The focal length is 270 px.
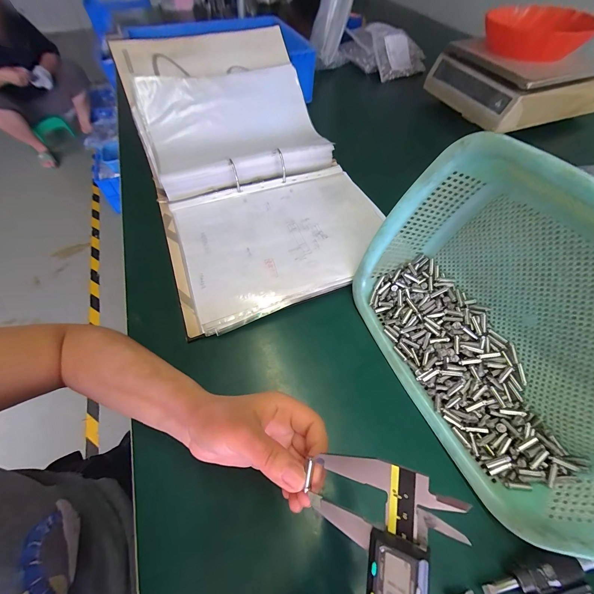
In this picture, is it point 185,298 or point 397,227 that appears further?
point 185,298

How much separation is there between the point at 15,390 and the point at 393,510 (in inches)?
12.04

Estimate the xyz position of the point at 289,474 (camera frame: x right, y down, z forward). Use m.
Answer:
(-0.005, 0.116, 0.174)

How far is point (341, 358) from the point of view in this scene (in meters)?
0.34

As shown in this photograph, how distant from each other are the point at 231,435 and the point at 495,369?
26.9cm

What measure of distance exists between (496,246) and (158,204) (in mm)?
475

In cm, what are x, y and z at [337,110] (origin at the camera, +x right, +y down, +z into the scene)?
(14.0, -63.5, 91.0)

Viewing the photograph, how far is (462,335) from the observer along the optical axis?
11.58 inches

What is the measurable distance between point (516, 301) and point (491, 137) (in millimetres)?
160

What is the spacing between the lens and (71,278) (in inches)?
43.72

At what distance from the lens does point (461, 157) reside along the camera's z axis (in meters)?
0.23

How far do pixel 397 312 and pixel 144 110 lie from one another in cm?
49.7

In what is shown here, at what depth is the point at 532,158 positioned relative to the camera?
19.1 centimetres

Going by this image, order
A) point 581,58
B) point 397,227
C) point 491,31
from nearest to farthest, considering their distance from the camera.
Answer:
point 397,227
point 581,58
point 491,31

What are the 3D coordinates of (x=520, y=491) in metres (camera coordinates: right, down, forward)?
(0.195, 0.170, 0.234)

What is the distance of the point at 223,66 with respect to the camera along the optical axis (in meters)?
0.52

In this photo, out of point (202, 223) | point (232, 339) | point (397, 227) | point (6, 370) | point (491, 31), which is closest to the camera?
point (6, 370)

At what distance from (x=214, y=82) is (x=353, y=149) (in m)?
0.61

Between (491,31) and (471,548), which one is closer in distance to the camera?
(471,548)

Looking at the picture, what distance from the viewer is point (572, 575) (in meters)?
0.21

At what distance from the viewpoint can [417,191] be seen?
27.0cm

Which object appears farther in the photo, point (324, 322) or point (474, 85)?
point (474, 85)

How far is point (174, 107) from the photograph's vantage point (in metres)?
0.45
